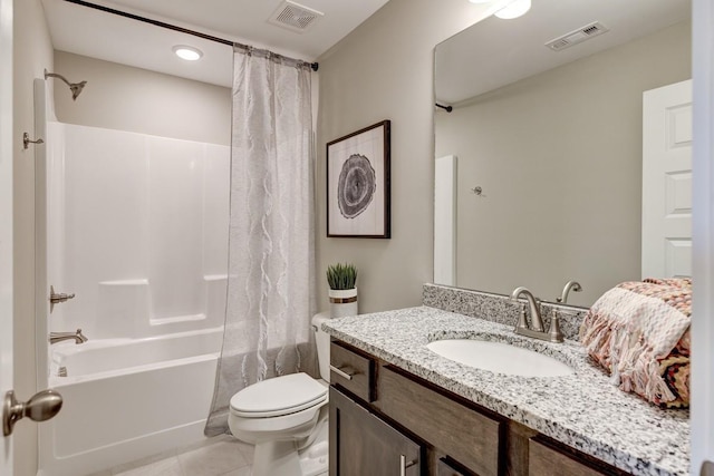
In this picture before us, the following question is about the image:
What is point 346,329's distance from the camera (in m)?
1.27

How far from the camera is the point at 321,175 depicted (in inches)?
98.8

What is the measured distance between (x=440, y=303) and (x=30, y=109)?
6.45 ft

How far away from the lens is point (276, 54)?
7.55 ft

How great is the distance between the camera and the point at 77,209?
2.52m

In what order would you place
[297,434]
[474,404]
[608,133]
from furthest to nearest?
[297,434] → [608,133] → [474,404]

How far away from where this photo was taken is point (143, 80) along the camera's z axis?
272 cm

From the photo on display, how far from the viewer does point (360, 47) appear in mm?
2119

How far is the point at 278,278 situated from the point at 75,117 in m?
1.84

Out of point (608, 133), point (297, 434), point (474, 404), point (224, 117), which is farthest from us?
point (224, 117)

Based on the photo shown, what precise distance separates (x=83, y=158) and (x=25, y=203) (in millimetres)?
1278

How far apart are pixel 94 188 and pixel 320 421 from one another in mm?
2220

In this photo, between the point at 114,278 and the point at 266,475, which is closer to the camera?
the point at 266,475

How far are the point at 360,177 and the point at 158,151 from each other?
1717 mm

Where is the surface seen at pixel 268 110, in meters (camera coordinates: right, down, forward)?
(-0.54, -0.78, 2.23)

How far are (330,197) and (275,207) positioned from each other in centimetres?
37

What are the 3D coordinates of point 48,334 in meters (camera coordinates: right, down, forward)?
(-1.40, 0.44, 1.65)

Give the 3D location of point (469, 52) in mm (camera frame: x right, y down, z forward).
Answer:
(459, -758, 1486)

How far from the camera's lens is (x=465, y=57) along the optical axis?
59.1 inches

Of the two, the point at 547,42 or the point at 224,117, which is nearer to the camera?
the point at 547,42

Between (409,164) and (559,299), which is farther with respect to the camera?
(409,164)

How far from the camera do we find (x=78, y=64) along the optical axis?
250 cm

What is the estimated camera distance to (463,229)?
153 centimetres
